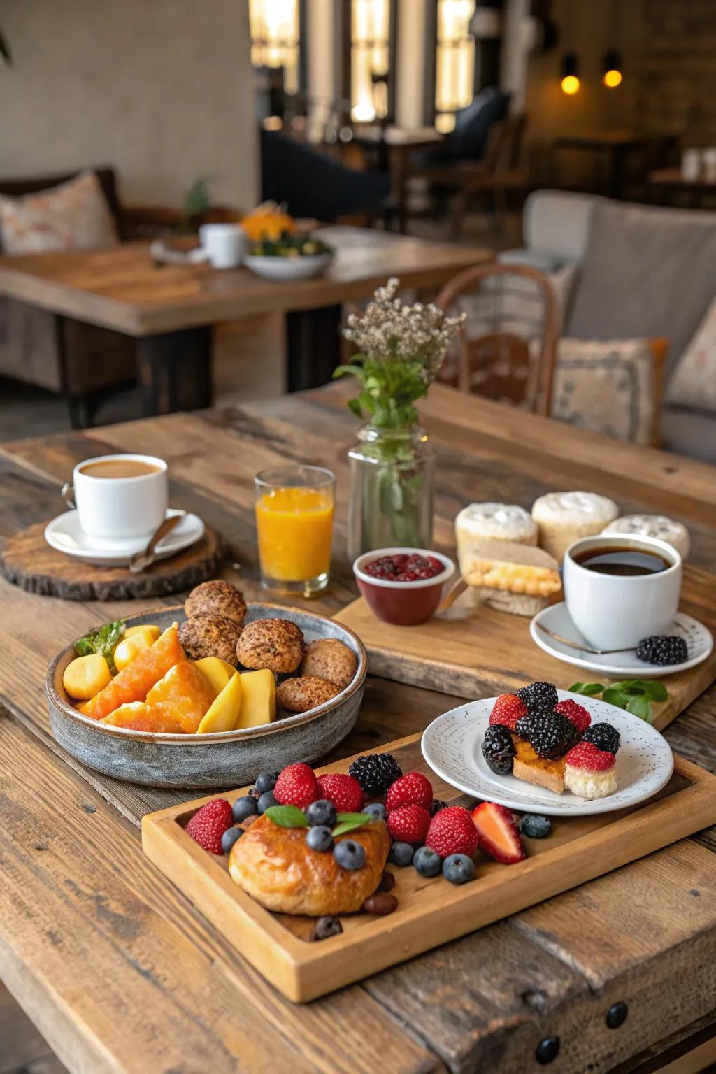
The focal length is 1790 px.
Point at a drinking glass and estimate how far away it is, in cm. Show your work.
Position in the image: (294, 527)
Edges: (294, 466), (294, 594)
Span in pixels = 594 - 466 = 128 px
True span: about 11.8 cm
Distance = focal length * true span / span in pixels = 1790 * 11.8 / 128 = 165.0 cm
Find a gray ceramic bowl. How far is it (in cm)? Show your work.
Position in the image: (219, 745)
Edges: (64, 745), (361, 700)
Span in pixels = sqrt((361 - 64)^2 + (745 - 700)^2) = 300 px
True span: about 21.5 cm
Distance = focal length * true span / span in pixels = 1790 * 21.5 / 300 = 128.3 cm
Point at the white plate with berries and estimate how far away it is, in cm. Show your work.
Position in the image: (547, 752)
Edges: (423, 741), (672, 765)
Span in pixels = sqrt((672 - 423)^2 + (765 - 741)^2) = 250 px
True span: about 17.5 cm
Distance = focal length * true span / span in pixels = 1790 * 17.5 / 250 = 125.3 cm
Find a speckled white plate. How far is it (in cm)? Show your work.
Position in the image: (511, 793)
Edges: (423, 754), (672, 767)
Span in pixels = sqrt((672 - 423)^2 + (767 - 754)^2) = 249 px
True span: about 17.6 cm
Distance = focal length * true span / span in pixels = 1790 * 17.6 / 249 = 126.5 cm
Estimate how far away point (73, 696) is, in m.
1.341
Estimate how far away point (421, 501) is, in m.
1.701
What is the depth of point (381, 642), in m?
1.497
